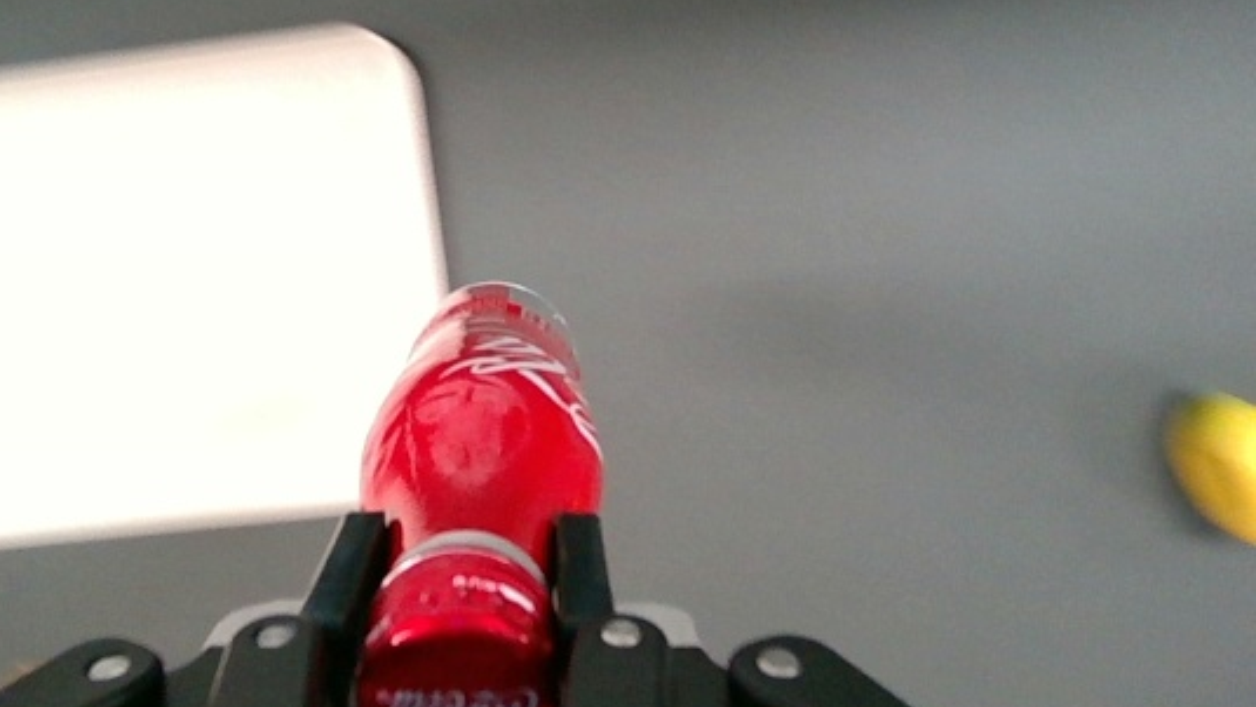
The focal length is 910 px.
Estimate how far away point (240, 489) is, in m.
0.518
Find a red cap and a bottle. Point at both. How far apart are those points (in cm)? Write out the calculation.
Red cap: at (454, 677), depth ≈ 11.0 cm
Bottle: at (482, 452), depth ≈ 15.1 cm
Offset across the image ≈ 1.9 cm
Depth offset = 15.1 − 11.0 = 4.1 cm
Total distance = √(offset across the image² + depth offset²) = √(1.9² + 4.1²) = 4.5 cm
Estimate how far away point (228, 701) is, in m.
0.095
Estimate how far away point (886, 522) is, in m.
0.516
